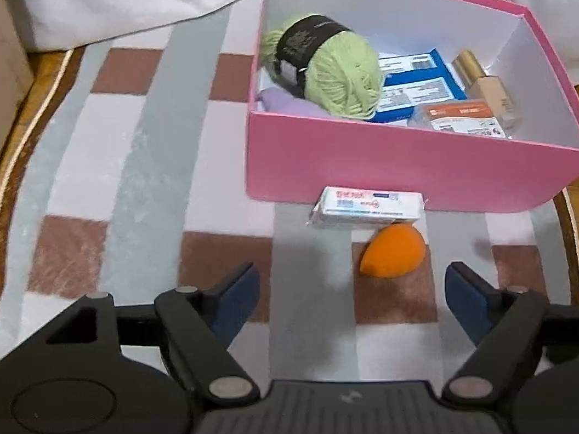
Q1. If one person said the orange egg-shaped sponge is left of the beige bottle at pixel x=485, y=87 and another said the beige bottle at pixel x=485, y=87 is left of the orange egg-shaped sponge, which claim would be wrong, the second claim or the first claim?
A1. The second claim.

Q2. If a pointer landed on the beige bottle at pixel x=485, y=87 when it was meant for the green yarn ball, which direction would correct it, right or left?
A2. Left.

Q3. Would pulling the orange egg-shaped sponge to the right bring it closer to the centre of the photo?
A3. No.

